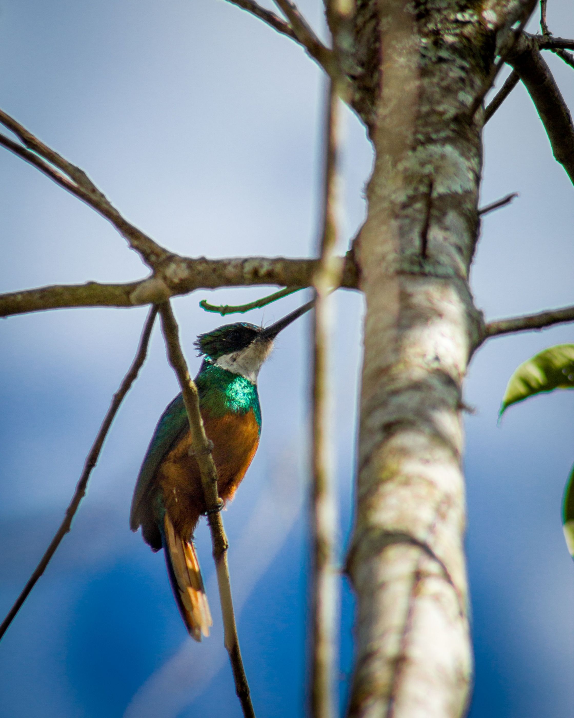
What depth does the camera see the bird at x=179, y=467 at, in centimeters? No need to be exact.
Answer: 68cm
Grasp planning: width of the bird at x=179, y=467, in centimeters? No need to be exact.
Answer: 7cm
